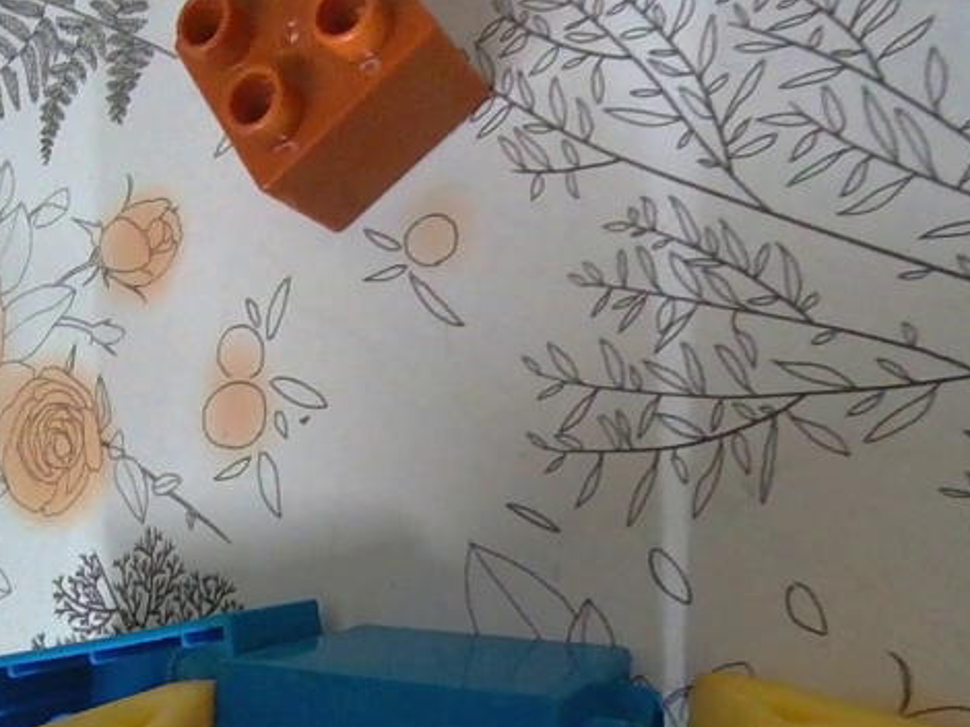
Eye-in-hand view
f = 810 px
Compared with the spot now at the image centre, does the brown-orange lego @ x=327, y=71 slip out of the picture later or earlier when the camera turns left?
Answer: later
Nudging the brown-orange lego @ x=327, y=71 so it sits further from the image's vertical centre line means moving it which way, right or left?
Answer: left
